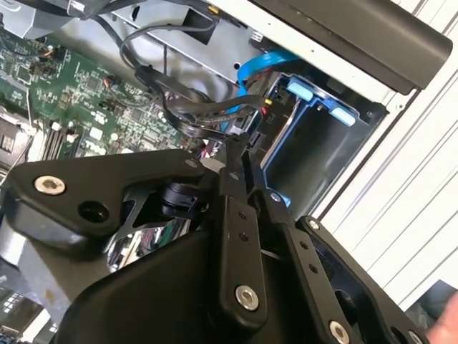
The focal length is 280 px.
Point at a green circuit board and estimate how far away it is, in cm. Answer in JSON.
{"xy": [72, 97], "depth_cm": 33.0}
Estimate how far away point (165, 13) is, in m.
0.221
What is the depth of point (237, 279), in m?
0.070
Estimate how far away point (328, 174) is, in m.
0.215
